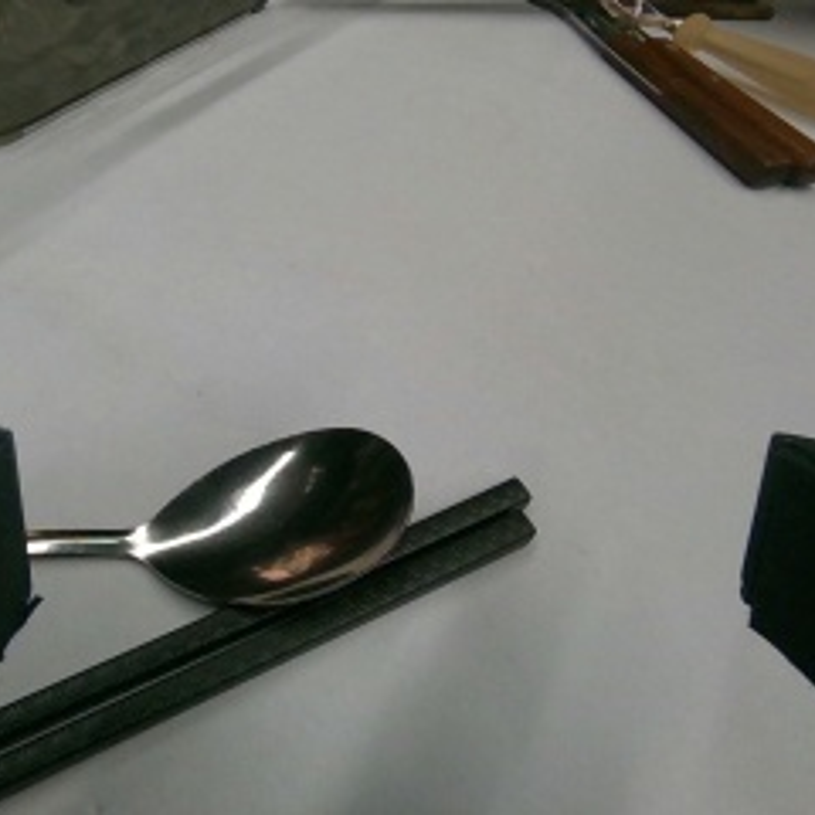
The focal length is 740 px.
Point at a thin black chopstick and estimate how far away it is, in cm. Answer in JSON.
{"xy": [477, 531], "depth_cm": 15.3}
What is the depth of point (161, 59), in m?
0.260
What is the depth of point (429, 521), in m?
0.154
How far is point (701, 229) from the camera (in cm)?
24.4
